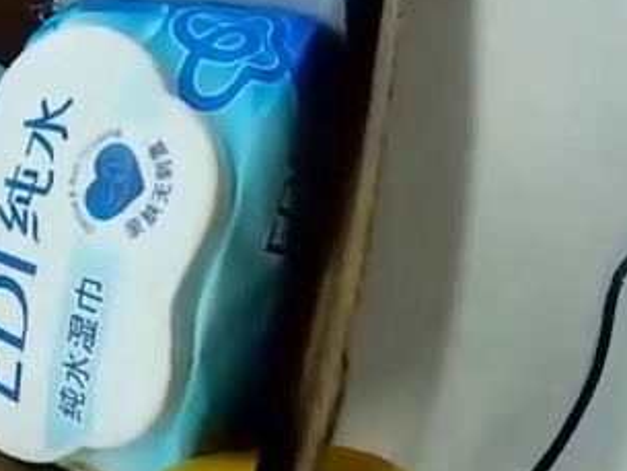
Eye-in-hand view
Operator: How far into the scene is point 554,344, counting from the camera (metres)? No need to be exact.
Robot: roughly 0.13 m
Operator: Estimate the camera's range to point 288,149. Report lengths in metres. No need to be exact.
Robot: roughly 0.09 m
Operator: Give an estimate of the distance between point 593,5 and the pale-blue wipes pack @ 107,249. Report lengths in metres. No need to be exact.
Robot: roughly 0.20 m
